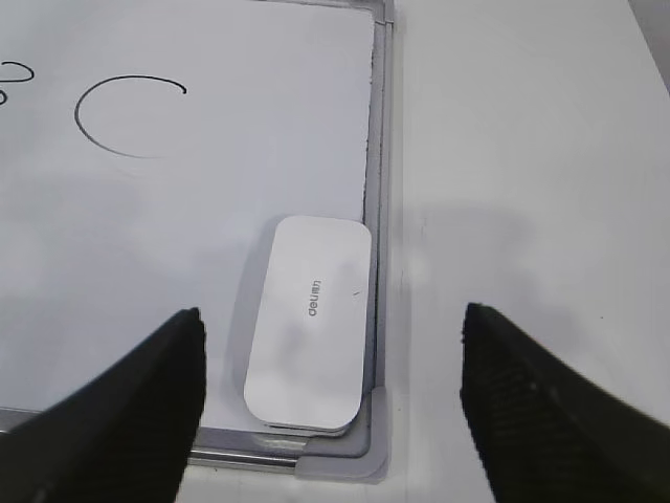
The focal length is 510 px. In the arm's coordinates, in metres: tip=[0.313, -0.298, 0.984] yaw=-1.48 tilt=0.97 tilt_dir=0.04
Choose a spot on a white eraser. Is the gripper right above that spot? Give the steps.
White eraser: pixel (311, 324)
Going straight down, the gripper lands at: (304, 453)
Offset right in the picture: about 0.002 m
Offset up in the picture: about 0.062 m
Picture right, in the arm's axes = (cos(yaw), sin(yaw)) = (cos(-1.48), sin(-1.48)) = (0.091, -0.996)
Picture up, in the arm's axes = (-sin(yaw), cos(yaw)) = (0.996, 0.091)
Move = offset right * picture right + offset up * picture up = 0.002 * (0.091, -0.996) + 0.062 * (0.996, 0.091) = (0.062, 0.004) m
Target = tip + move = (0.313, -0.298) + (0.062, 0.004) = (0.375, -0.294) m
Length of the move = sqrt(0.062^2 + 0.004^2) = 0.062 m
Lined up (within 0.02 m)? 0.062 >= 0.02, so no
